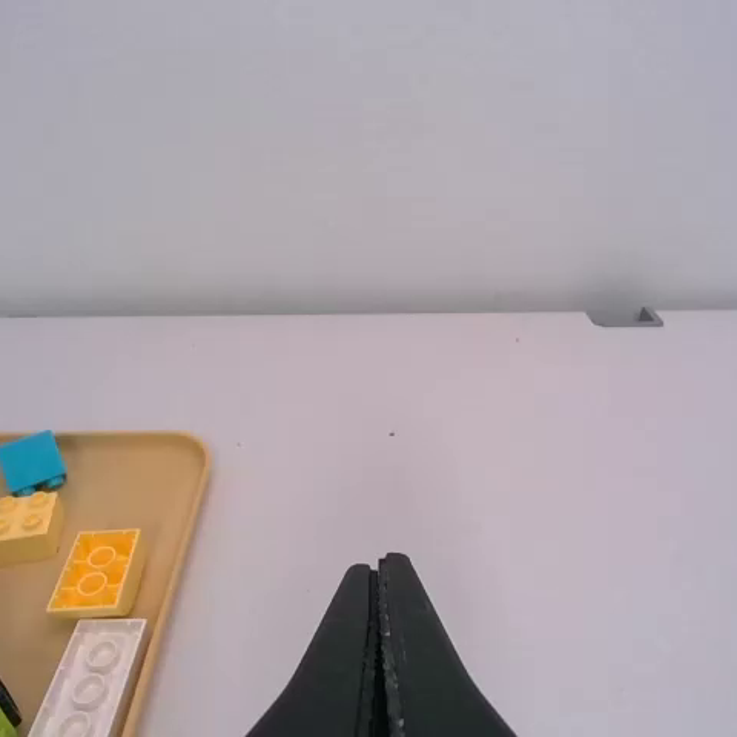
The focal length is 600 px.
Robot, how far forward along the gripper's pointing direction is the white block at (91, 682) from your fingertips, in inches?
4.0 in
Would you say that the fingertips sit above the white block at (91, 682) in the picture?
yes
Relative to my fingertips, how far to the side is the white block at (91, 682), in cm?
left: 12.2 cm
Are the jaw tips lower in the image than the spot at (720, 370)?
yes
